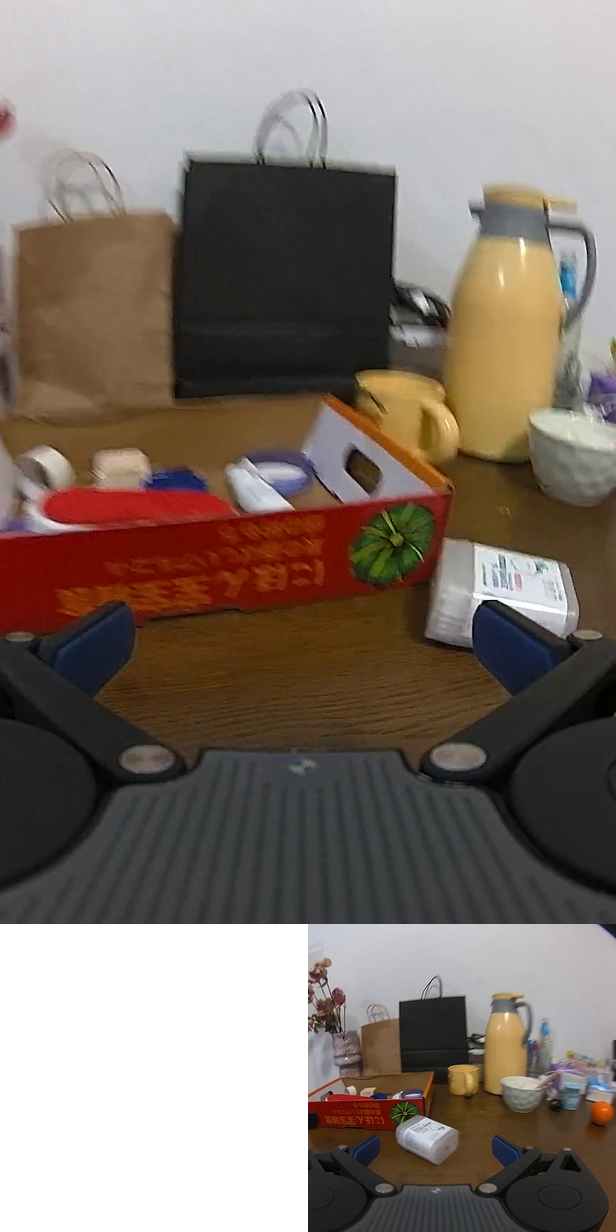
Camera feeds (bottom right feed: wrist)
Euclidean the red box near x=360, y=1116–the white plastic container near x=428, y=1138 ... 17cm
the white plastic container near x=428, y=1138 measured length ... 10cm
